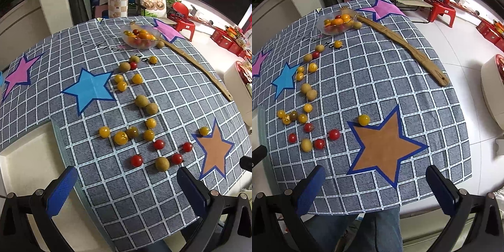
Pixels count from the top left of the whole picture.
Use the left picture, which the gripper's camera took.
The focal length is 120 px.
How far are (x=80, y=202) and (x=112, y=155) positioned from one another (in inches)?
4.47

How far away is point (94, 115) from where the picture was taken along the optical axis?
237mm

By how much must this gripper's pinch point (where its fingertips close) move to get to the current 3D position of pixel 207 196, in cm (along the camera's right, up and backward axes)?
(5.5, -0.4, 7.3)

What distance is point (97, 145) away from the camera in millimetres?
219

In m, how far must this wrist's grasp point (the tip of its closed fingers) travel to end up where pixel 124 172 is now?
0.089

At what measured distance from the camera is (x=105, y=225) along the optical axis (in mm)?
169

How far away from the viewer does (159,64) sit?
29.5 cm

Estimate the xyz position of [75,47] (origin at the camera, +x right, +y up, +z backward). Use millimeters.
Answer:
(-164, 262, -308)

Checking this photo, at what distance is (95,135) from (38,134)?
134 mm

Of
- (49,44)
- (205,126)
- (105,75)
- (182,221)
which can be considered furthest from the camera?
(49,44)

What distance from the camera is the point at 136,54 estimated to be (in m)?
0.299

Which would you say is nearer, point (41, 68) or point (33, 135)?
point (33, 135)

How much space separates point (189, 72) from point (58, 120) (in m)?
0.371

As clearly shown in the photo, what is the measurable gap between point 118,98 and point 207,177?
0.881ft

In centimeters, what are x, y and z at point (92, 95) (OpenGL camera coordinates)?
(-7.3, 6.7, -25.1)

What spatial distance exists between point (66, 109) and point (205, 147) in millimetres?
324

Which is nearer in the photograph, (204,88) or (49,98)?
(49,98)

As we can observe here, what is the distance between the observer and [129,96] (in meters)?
0.255

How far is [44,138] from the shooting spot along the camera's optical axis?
0.214m

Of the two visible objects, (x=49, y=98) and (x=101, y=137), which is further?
(x=49, y=98)

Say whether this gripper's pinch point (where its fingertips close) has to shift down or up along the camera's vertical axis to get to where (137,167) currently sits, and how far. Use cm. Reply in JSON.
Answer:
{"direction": "down", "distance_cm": 3.1}

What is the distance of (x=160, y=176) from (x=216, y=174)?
153mm

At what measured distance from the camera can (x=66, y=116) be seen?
0.765 feet

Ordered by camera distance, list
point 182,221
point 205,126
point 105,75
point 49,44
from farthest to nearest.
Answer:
1. point 49,44
2. point 105,75
3. point 205,126
4. point 182,221

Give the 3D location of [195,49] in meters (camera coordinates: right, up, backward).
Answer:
(0.269, 0.304, -0.336)

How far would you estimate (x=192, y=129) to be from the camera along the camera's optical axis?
9.42 inches

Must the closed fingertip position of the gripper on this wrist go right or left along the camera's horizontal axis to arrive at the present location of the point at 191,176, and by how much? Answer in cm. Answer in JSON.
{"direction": "right", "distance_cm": 5.4}
